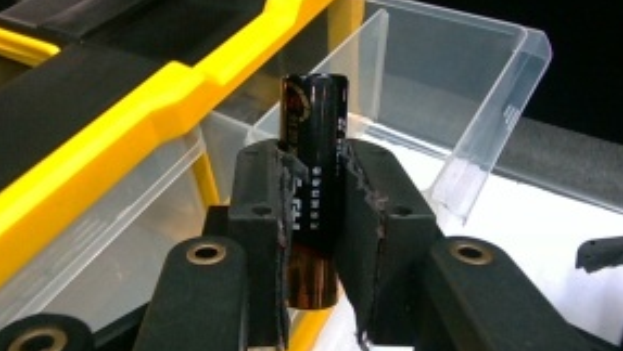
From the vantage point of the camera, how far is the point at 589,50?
1156mm

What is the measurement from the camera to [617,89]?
3.910ft

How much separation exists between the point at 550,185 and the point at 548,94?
25.2 centimetres

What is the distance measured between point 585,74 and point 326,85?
51.85 inches

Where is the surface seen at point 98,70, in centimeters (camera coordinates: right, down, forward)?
(-7.9, -3.9, 16.7)

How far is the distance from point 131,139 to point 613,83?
1310 millimetres

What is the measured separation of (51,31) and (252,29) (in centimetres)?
8.7

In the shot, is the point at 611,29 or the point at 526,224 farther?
the point at 611,29

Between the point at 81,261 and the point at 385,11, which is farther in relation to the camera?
the point at 385,11

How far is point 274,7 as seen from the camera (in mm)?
206

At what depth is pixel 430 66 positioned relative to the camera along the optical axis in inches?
9.79

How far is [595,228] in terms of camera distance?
0.500 metres

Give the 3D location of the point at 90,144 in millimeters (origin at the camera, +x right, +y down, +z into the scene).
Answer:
(-68, -10, 138)

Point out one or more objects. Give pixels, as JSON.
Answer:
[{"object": "open clear drawer", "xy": [446, 87]}, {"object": "battery", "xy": [318, 174]}]

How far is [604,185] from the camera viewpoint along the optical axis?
132.1 centimetres

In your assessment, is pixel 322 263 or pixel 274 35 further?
pixel 274 35

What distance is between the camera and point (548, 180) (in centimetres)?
137.3

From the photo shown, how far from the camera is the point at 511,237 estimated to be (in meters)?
0.495
